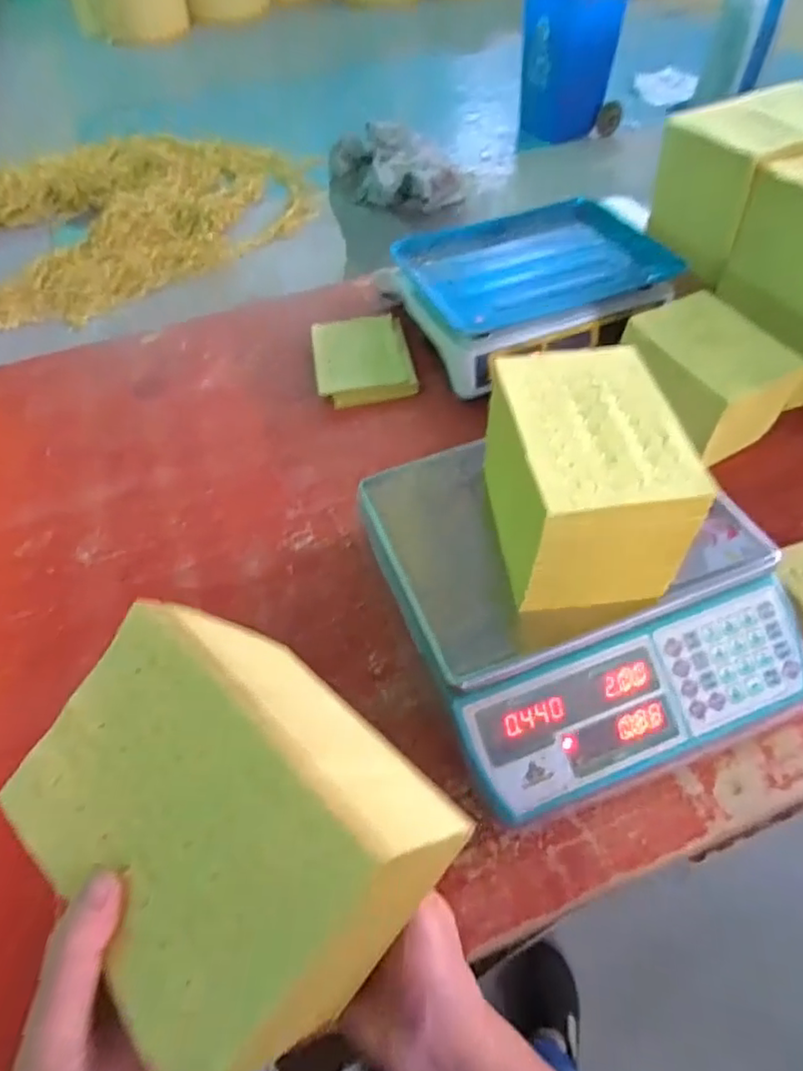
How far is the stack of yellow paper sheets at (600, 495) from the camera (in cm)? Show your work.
Opposite edges: (600, 348), (600, 605)
Actual span ≈ 20.2 cm
Span in the image = 605 − 348 = 257 px
Focal length ≈ 600 px
Depth = focal length × actual span ÷ span in the image = 600 × 20.2 ÷ 257 = 47.2 cm
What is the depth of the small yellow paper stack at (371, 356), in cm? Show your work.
Opposite edges: (314, 369), (410, 354)
Actual span ≈ 13.5 cm
Span in the image = √((410 − 314)² + (369 − 354)²) = 97 px
Depth = focal length × actual span ÷ span in the image = 600 × 13.5 ÷ 97 = 83.5 cm
